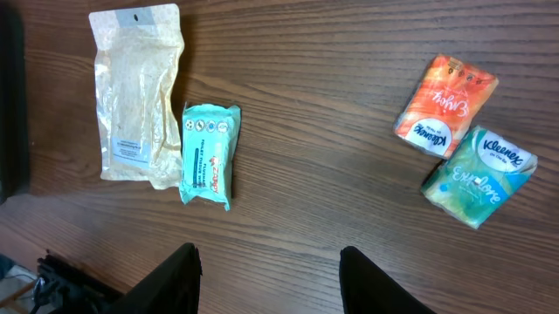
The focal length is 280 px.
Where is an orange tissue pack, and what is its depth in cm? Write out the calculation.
Position in the image: (457, 86)
Edge pixels: (419, 148), (469, 65)
Span in pixels = sqrt((469 - 419)^2 + (148 - 65)^2) = 97 px
Actual span: about 7.7 cm
Distance = focal length * actual span / span in pixels = 280 * 7.7 / 97 = 22.2 cm
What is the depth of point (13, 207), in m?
0.551
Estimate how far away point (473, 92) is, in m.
0.226
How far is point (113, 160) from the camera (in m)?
0.396
